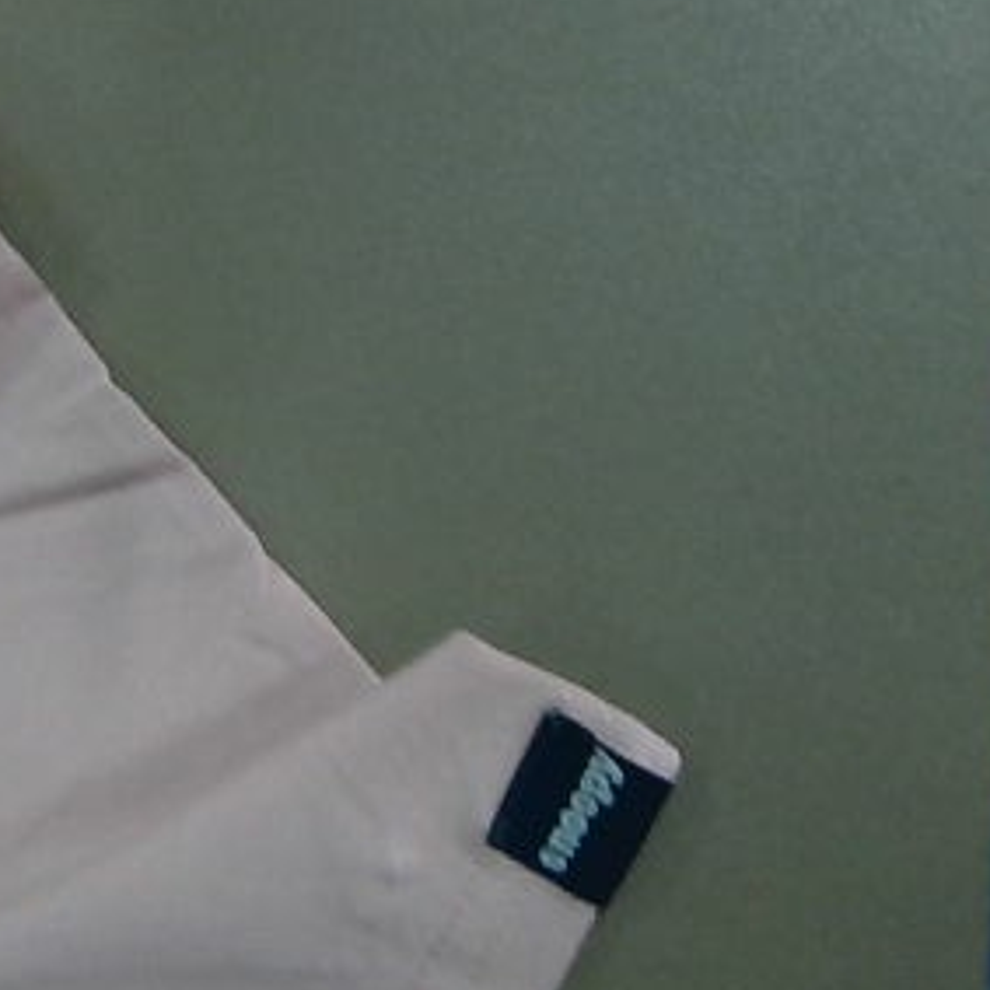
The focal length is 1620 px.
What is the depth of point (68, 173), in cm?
25.9
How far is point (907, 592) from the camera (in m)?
0.227
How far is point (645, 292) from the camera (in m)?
0.242
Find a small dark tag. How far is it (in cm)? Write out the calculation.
Location: (578, 806)
Opposite edges: (514, 772), (638, 845)
Apparent size = sqrt((638 - 514)**2 + (845 - 772)**2) = 144 px
True size ~ 1.9 cm
Distance from the camera = focal length * true size / apparent size = 1620 * 1.9 / 144 = 21.4 cm
